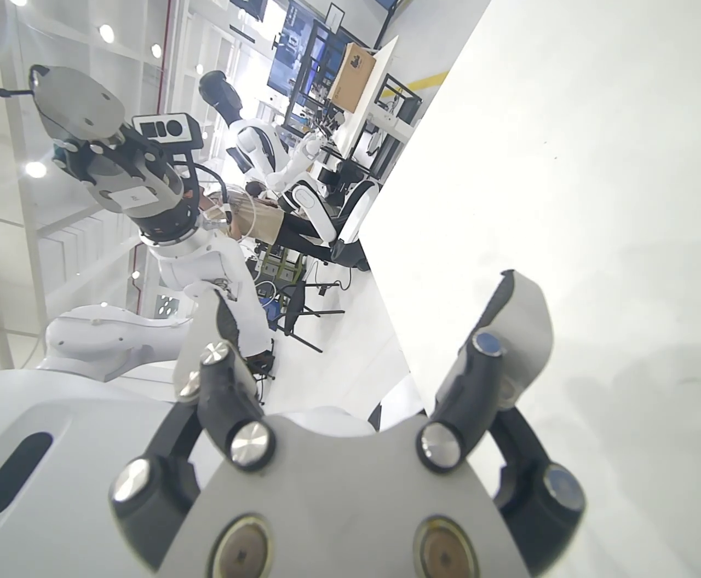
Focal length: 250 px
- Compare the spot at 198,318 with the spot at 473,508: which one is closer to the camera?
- The spot at 473,508
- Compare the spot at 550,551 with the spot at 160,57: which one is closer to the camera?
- The spot at 550,551
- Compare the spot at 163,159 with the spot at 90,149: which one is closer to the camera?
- The spot at 90,149
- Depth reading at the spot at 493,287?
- 0.249 meters
